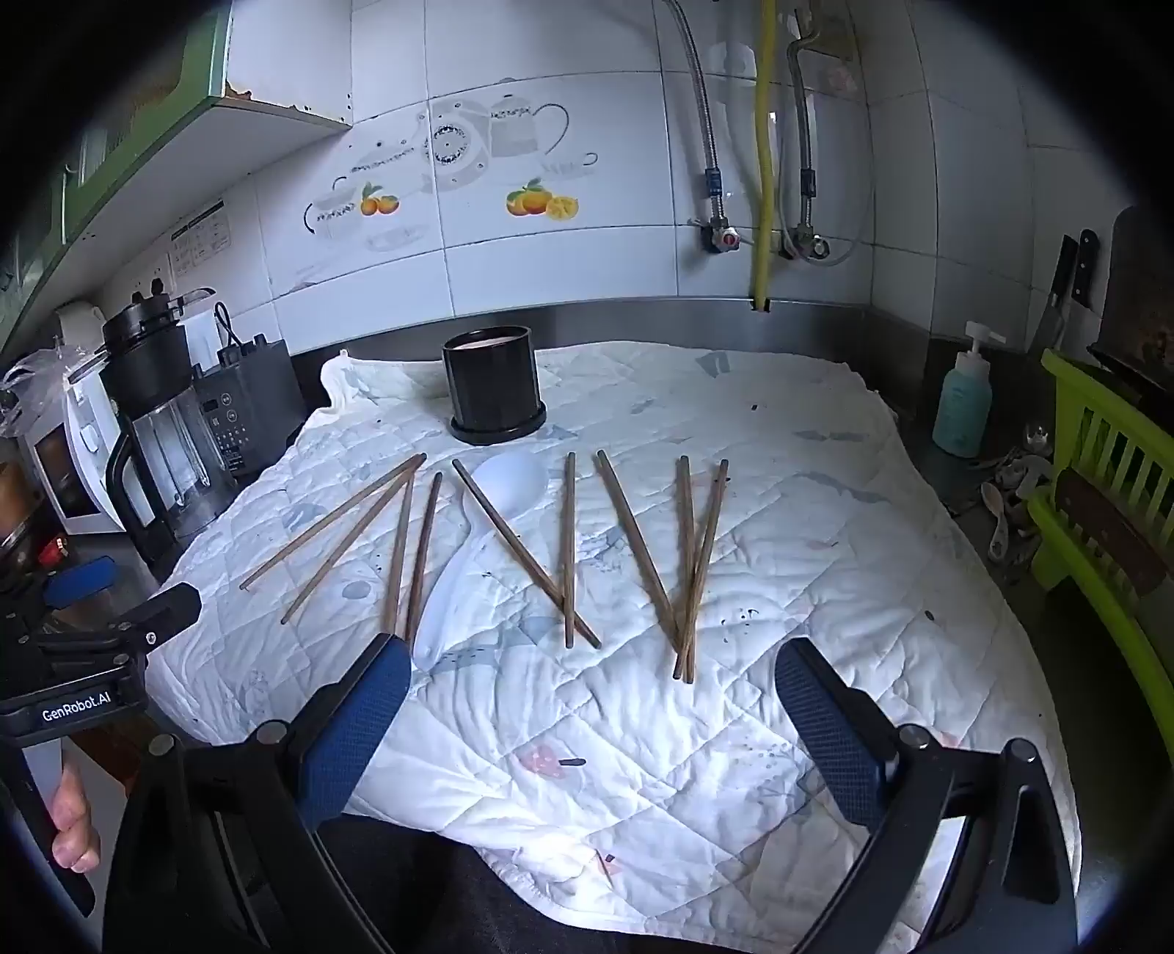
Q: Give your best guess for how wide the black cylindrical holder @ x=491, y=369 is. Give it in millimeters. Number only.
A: 98
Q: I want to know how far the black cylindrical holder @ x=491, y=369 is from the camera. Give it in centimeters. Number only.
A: 44.7
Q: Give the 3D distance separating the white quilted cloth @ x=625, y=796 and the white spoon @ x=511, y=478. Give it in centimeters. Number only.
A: 27.4
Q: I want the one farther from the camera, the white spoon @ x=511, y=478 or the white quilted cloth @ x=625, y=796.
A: white spoon
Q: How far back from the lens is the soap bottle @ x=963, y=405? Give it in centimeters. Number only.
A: 38.4
